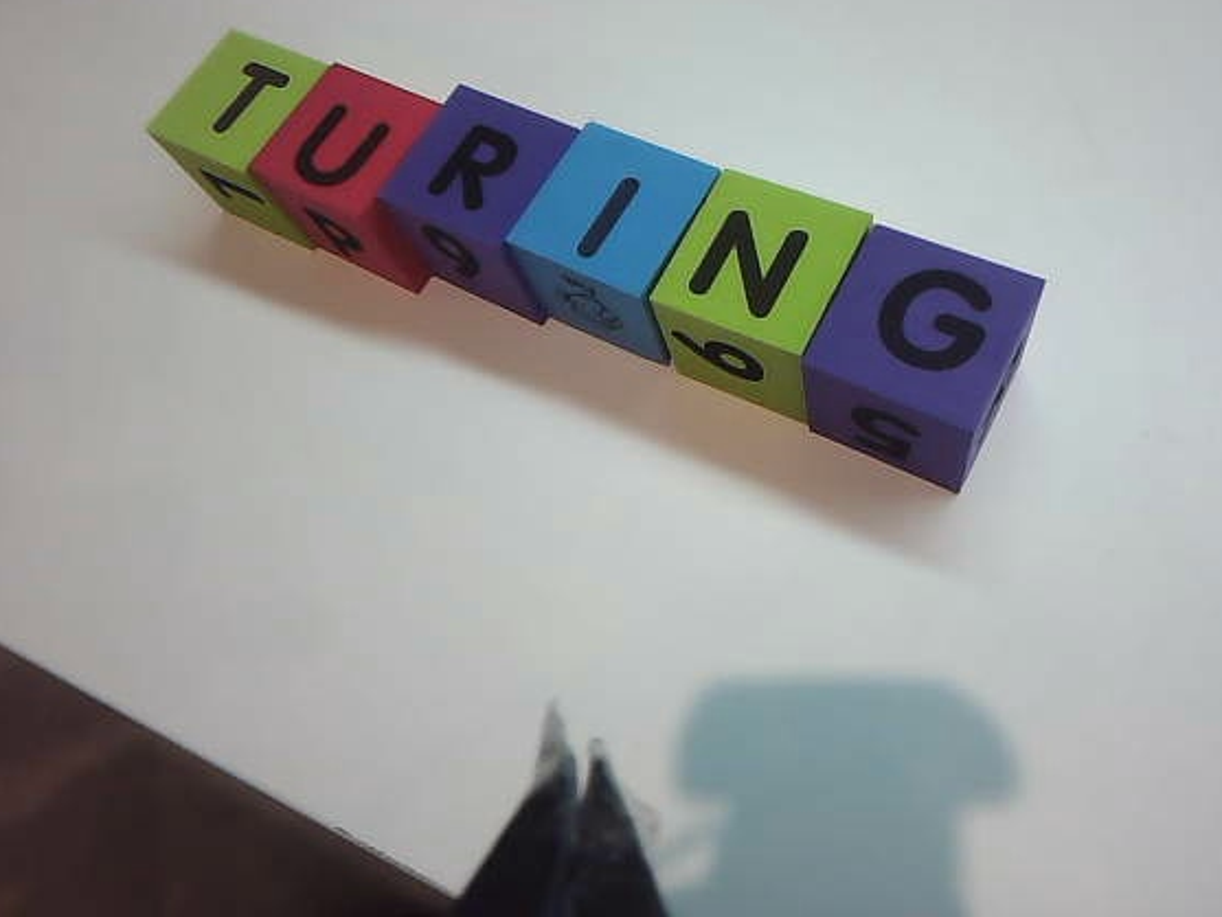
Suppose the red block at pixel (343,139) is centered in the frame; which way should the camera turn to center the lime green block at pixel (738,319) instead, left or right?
right

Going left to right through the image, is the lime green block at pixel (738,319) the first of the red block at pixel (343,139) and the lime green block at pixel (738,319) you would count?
no

